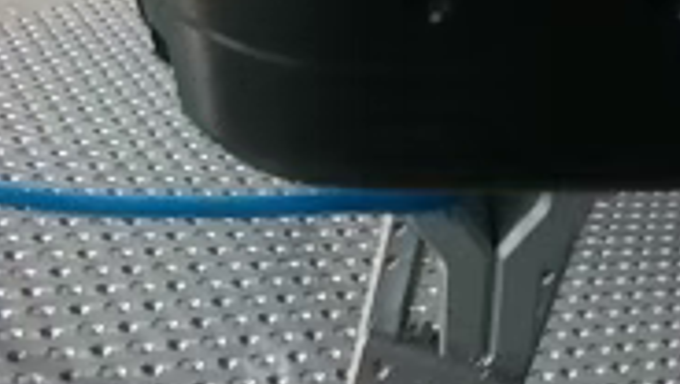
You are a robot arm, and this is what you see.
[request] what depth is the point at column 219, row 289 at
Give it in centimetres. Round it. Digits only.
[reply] 46
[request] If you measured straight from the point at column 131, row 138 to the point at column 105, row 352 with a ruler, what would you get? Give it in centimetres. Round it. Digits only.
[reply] 20
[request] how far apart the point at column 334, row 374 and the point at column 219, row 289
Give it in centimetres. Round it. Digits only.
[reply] 7
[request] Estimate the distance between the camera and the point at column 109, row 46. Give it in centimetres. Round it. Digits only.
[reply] 71
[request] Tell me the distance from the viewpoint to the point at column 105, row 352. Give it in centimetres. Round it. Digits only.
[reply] 40
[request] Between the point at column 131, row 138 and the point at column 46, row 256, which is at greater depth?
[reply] point at column 131, row 138
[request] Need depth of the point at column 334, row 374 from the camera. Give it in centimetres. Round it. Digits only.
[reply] 42
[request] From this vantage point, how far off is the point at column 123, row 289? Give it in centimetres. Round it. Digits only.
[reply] 45
